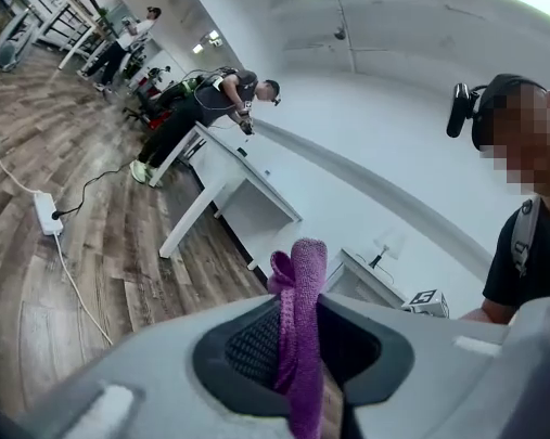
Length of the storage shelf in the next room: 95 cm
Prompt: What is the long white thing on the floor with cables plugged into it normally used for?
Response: Powering several electrical devices

Prompt: how far apart the cloth at pixel column 301, row 323 and point column 335, row 150
Answer in metres.
Response: Roughly 1.72 metres in a straight line.

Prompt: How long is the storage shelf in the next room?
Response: The storage shelf in the next room is 95 cm long.

Prompt: From where this photo was taken, how far away is the cloth at pixel column 301, row 323? Answer in metres.
Response: Maybe 0.09 metres.

Prompt: Estimate the camera's range to point column 259, row 155. Answer in metres.
Response: The depth is 2.21 metres.

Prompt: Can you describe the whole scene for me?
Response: A gripper with dark jaws holds a purple cloth in a bright room with white walls and a wood-look floor. Several people are around, including one leaning over a white table and another close by on the right with a device on their head. The view is tilted, and cables run across the floor on the left.

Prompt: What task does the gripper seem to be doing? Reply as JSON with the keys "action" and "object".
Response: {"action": "holding", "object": "purple cloth"}

